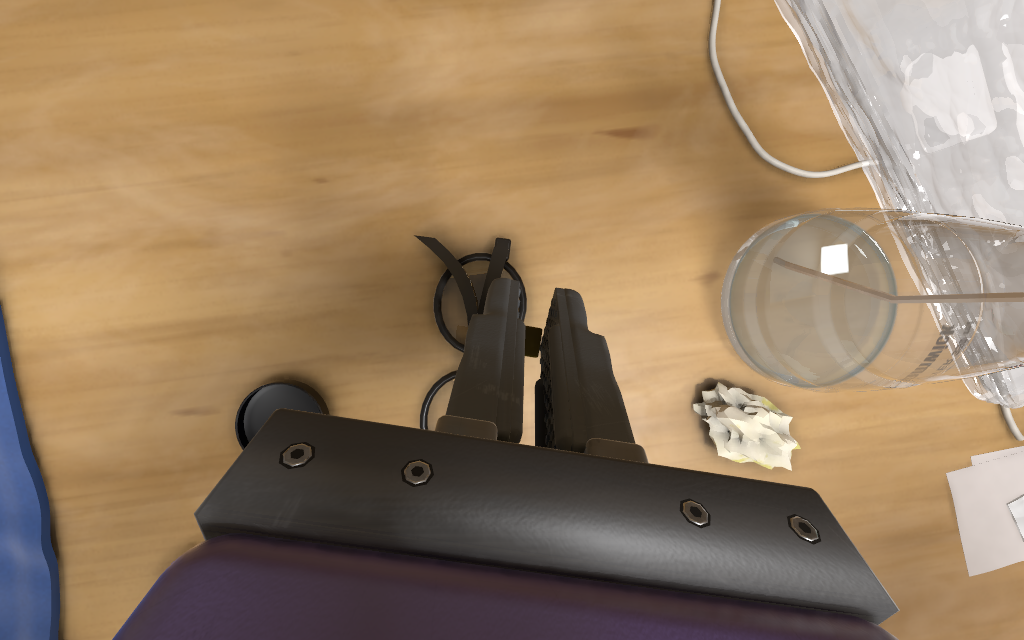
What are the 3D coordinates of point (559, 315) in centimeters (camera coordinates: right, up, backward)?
(1.5, 0.1, -12.8)

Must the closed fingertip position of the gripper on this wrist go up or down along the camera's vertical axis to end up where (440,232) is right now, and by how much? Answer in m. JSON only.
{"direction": "up", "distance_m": 0.048}

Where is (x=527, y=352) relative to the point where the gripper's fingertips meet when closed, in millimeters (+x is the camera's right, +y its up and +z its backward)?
(-1, -15, -2)

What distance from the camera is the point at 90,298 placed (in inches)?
8.59

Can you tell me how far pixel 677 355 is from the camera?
23.4 cm

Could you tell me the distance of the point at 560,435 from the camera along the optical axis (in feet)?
0.281

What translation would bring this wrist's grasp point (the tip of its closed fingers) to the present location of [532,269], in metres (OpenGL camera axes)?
(0.005, 0.027, -0.075)

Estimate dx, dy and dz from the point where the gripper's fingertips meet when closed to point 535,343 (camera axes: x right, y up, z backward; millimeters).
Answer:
(2, -11, -2)

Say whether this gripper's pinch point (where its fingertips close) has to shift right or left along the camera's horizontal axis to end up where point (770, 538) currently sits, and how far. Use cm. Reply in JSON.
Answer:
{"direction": "right", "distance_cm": 3.2}

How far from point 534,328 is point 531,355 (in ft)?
0.035

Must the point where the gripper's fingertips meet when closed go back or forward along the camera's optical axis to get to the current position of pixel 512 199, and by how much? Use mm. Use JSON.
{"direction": "forward", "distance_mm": 73}

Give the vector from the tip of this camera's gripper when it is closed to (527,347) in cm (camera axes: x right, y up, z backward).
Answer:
(-0.1, -1.3, -0.2)

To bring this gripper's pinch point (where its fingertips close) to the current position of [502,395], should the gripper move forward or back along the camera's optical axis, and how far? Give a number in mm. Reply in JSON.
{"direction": "back", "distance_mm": 62}

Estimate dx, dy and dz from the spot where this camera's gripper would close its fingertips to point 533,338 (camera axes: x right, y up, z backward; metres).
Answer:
(0.001, -0.009, -0.002)

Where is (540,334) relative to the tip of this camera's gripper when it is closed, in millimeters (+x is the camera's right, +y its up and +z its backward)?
(4, -8, -2)

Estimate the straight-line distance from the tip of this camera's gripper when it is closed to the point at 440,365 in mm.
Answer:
93

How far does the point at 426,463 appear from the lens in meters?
0.061

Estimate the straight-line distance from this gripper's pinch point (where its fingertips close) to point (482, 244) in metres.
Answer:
0.088
